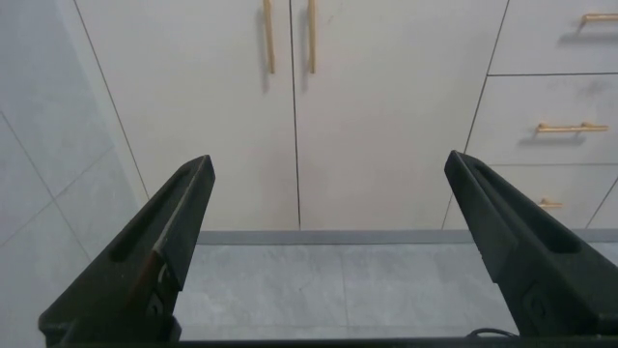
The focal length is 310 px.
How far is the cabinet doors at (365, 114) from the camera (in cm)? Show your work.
Physical span ~ 39.6 cm
Edge pixels: (296, 114), (473, 114)
Apparent span = 473 - 296 = 177 px
Distance from the camera = focal length * physical span / apparent span = 310 * 39.6 / 177 = 69.4 cm
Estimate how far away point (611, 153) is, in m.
0.758
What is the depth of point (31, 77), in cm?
51.8
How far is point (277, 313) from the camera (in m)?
0.794
